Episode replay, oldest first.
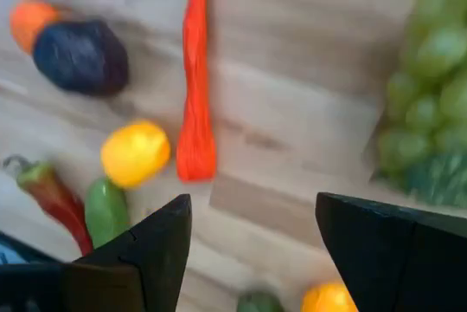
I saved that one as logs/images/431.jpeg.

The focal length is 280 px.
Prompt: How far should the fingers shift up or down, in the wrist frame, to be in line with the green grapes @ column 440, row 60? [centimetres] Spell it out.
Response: five centimetres up

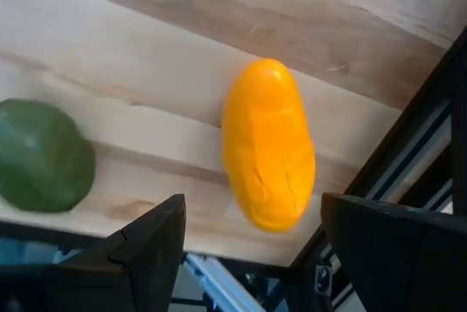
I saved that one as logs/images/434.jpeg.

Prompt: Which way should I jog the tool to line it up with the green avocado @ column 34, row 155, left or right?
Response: left

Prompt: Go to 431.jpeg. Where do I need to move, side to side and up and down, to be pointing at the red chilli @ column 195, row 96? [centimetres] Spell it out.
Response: three centimetres to the left / two centimetres up

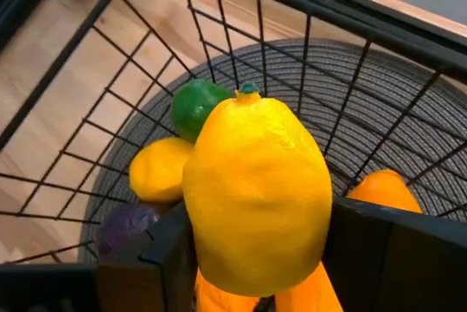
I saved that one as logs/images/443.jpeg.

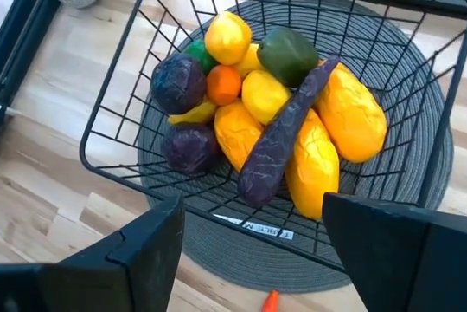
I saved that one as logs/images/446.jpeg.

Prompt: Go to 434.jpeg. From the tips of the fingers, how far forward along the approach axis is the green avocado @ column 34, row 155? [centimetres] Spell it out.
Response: four centimetres

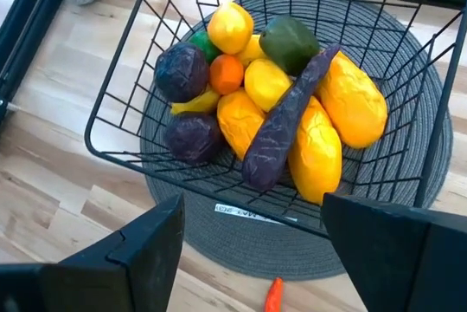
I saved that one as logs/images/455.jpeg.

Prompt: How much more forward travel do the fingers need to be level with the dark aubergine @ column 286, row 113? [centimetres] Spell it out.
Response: sixteen centimetres

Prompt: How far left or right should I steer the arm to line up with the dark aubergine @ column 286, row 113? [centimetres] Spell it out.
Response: four centimetres to the right

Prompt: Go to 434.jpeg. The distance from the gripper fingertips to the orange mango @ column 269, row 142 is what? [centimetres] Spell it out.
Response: four centimetres

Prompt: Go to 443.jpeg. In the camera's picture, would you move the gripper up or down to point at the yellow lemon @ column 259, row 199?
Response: up

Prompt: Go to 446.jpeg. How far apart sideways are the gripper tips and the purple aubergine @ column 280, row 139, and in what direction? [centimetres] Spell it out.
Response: four centimetres to the right

